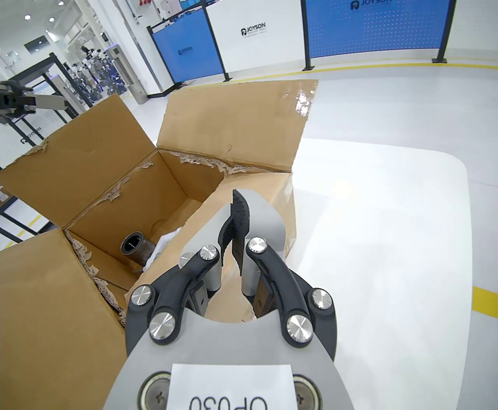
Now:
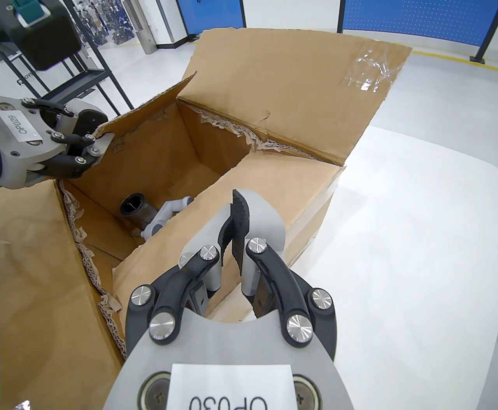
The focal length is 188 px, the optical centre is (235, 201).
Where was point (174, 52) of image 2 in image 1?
[163, 100]
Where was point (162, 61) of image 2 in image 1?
[153, 109]
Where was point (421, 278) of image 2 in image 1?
[386, 258]
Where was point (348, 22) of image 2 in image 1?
[314, 51]
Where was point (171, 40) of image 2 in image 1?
[160, 90]
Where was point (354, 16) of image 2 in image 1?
[318, 45]
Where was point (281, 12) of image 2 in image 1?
[253, 53]
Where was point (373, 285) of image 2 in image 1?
[344, 271]
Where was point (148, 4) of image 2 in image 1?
[136, 61]
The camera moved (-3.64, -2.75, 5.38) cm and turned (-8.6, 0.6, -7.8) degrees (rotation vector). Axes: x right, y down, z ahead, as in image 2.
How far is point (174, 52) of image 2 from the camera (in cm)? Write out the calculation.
In image 1: (163, 100)
Lens distortion: too large to triangulate
Estimated depth: about 330.9 cm
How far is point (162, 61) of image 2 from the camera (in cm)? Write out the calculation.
In image 1: (153, 109)
Lens distortion: too large to triangulate
Estimated depth: about 315.0 cm
